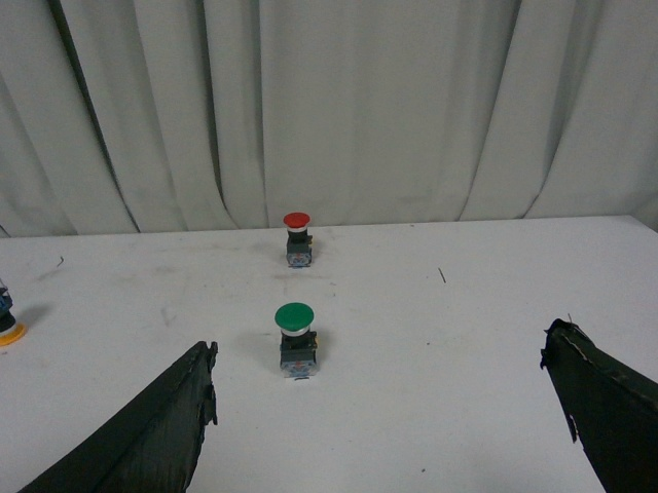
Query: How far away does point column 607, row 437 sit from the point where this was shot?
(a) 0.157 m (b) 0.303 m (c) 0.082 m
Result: c
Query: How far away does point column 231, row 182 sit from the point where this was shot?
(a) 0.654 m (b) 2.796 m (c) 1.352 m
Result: a
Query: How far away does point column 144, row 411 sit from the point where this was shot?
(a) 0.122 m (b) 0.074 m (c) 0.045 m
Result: b
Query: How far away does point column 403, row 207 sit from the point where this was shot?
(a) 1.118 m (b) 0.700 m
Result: b
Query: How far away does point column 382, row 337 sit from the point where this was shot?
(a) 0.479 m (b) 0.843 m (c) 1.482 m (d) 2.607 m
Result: a
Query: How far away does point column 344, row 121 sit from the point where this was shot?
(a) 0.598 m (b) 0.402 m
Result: a
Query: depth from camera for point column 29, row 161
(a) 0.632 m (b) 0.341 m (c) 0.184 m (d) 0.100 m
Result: a
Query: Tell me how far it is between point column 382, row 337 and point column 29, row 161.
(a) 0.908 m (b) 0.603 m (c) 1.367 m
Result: b
